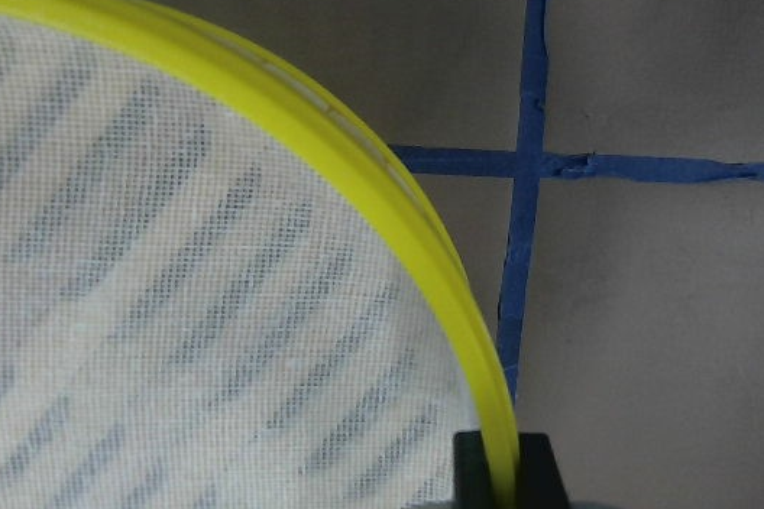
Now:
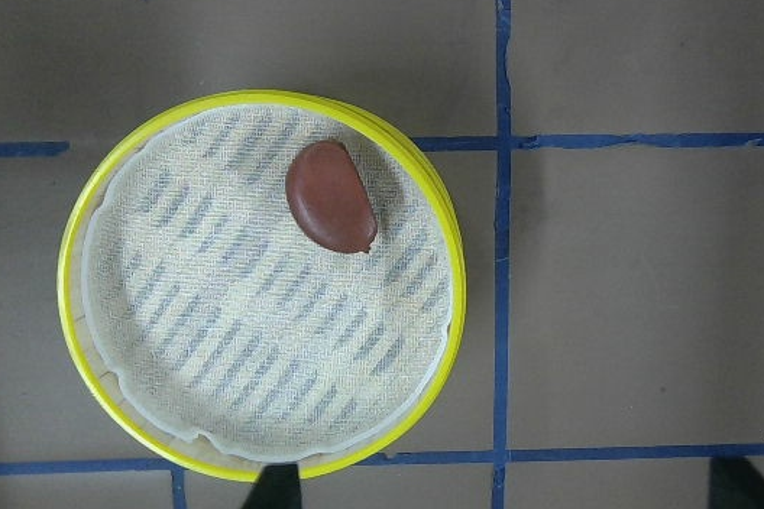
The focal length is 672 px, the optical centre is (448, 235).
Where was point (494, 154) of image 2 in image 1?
[507, 183]
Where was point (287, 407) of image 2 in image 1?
out of view
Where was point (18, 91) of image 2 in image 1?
out of view
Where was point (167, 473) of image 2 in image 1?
out of view
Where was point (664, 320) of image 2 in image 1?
[760, 468]
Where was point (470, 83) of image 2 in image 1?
[475, 47]
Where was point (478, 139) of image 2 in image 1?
[480, 156]
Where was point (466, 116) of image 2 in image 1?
[463, 110]
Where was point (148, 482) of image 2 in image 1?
out of view
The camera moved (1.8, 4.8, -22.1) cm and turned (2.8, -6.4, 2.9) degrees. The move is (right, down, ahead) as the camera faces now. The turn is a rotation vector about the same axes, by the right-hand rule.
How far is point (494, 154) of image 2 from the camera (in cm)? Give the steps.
Match in image 1: (507, 183)
Lens distortion: small
With the camera's turn undone = (507, 183) rotated by (-2.8, 6.4, -2.9) degrees = (581, 211)
Parallax in x = 581 - 494 = 87 px
Pixels from centre = 581 - 448 = 133 px
Depth = (focal length * move right - pixels from centre * move ahead) / parallax = (672 * 1.8 - 133 * (-22.1)) / 87 = (1209.6 - (-2939.3)) / 87 = 4148.9 / 87 = 47.7 cm
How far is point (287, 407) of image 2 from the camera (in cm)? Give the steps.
Match in image 1: out of view, so can't triangulate
Estimated depth ~ 41.5 cm
